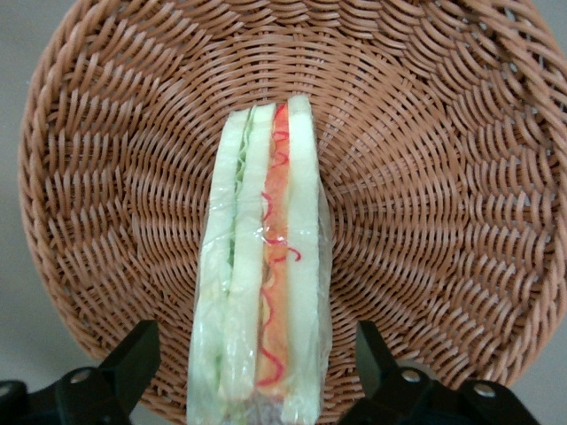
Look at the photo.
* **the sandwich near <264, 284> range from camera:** 13.2 centimetres
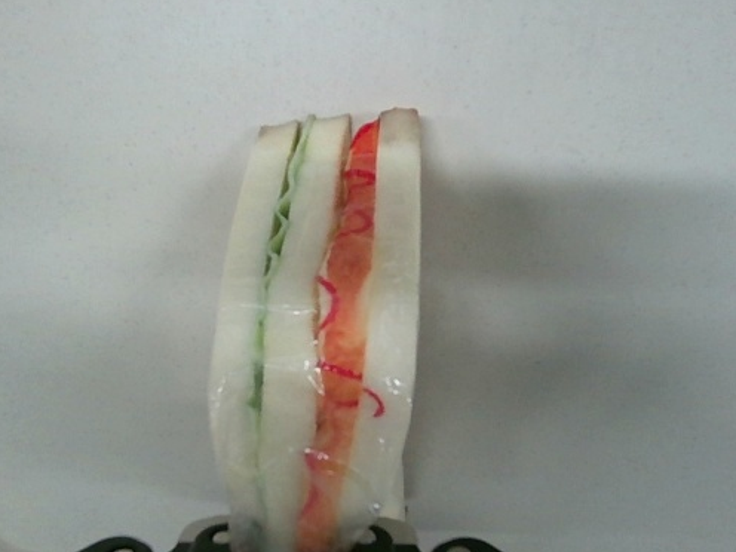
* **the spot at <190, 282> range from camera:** 19.4 centimetres
